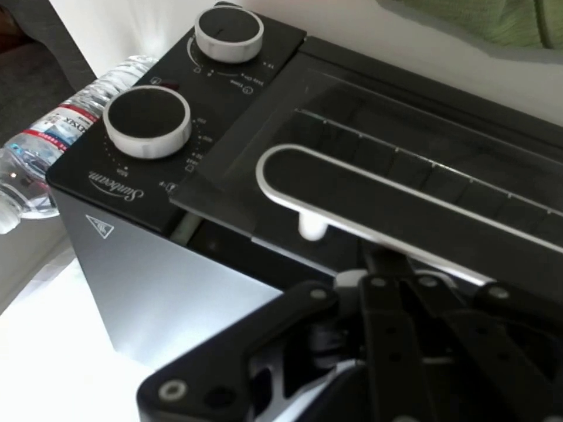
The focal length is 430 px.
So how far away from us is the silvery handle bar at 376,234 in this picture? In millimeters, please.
152 mm
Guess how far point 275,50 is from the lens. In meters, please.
0.292 m
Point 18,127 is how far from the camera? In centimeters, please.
93.7 cm
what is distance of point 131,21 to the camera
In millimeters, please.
394 mm
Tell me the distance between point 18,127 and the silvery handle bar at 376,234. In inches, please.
39.3 in
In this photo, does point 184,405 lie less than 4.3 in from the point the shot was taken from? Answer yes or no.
yes
